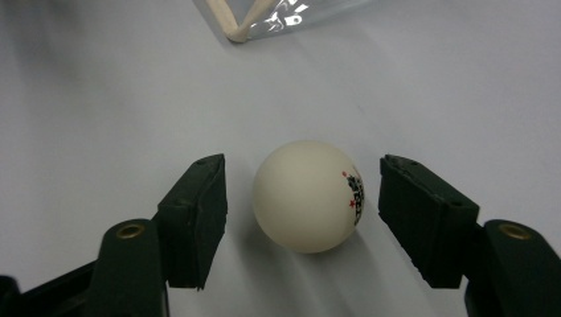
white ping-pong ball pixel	column 308, row 196
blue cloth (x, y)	Can't see any blue cloth.
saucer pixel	Not in the image.
